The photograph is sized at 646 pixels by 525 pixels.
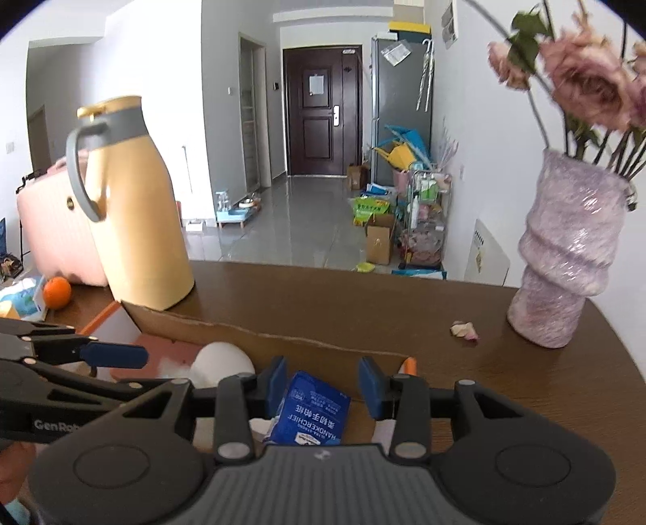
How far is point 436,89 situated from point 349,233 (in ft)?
5.106

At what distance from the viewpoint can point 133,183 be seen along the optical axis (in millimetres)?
306

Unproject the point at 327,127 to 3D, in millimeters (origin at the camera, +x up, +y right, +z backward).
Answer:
(2442, 46, -4066)

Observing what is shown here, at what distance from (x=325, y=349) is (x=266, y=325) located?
150 mm

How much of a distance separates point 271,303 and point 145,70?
3.064 meters

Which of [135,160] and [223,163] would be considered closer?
[135,160]

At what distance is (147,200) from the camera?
32.7 cm

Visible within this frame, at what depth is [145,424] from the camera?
0.062 meters

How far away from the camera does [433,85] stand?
83.71 inches

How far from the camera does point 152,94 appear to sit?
2053 mm

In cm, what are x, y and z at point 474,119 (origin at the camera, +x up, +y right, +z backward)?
(87.6, 77.2, -122.5)

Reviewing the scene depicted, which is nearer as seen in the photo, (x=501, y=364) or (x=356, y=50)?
(x=501, y=364)

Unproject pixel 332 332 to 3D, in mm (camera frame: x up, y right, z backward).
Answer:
(-52, 10, -364)

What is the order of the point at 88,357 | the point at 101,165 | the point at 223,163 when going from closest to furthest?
1. the point at 88,357
2. the point at 101,165
3. the point at 223,163

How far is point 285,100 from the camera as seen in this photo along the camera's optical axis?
3928 mm

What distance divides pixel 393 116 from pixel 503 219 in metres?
1.978

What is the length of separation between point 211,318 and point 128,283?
0.133 metres

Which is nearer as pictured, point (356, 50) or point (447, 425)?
point (447, 425)

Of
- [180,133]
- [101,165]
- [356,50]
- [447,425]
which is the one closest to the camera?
[447,425]

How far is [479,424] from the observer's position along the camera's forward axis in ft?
0.219

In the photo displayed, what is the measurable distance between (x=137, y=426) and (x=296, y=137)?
4.818m

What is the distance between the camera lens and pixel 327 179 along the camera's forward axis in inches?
171.25

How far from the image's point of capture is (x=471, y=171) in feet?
4.288
